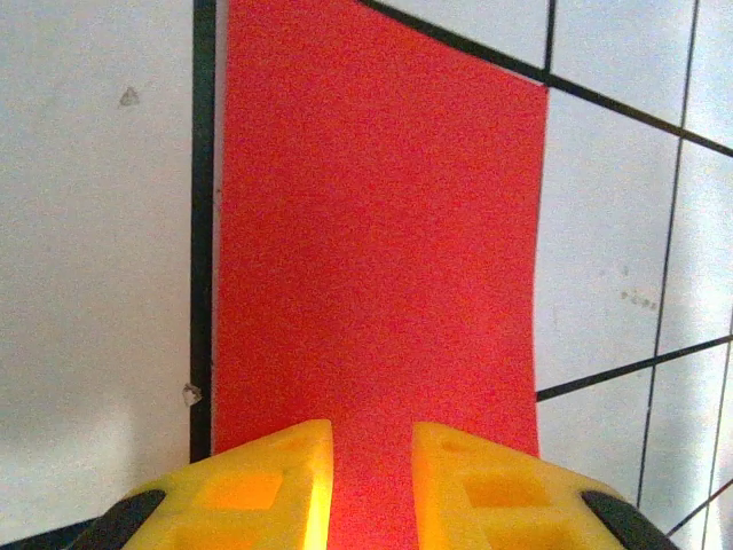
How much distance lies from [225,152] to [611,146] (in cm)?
13.9

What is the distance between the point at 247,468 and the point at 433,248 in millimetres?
68

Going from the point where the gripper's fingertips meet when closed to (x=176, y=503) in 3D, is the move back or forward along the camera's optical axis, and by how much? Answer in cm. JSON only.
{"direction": "back", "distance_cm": 3.3}

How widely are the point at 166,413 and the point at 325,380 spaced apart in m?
0.033

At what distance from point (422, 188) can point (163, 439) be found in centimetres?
7.7

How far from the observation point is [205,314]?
0.083m

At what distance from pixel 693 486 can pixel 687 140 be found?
0.628 ft

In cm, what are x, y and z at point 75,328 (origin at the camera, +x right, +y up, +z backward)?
(-4.6, -0.8, -7.2)

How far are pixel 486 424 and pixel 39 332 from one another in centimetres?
11.5

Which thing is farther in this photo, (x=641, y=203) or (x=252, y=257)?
(x=641, y=203)

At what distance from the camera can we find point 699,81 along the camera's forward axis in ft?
0.645

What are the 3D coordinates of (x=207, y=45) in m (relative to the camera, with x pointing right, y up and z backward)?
(-0.027, 0.040, -0.078)

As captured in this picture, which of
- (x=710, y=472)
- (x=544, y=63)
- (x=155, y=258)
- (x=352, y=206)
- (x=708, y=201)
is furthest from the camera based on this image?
(x=710, y=472)

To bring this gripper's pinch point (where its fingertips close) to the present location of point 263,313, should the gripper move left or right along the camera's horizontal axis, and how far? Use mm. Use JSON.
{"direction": "left", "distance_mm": 21}

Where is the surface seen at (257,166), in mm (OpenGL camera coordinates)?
(-20, 21, -86)

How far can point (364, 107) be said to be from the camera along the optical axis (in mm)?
98

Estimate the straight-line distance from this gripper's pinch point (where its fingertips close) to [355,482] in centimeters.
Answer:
2.2

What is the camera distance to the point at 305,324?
96 mm

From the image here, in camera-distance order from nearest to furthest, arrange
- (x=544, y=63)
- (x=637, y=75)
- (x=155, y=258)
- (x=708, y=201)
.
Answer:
(x=155, y=258) → (x=544, y=63) → (x=637, y=75) → (x=708, y=201)

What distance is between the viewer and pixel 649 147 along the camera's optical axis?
17.7 cm

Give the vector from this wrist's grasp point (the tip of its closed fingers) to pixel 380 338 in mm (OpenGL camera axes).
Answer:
(3, 20, -15)

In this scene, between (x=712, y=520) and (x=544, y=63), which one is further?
(x=712, y=520)

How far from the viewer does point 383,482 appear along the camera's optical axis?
0.114 meters

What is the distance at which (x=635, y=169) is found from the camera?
6.76 inches

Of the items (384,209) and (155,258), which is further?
(384,209)

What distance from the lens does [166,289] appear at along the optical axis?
0.079m

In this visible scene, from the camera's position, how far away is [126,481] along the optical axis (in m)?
0.079
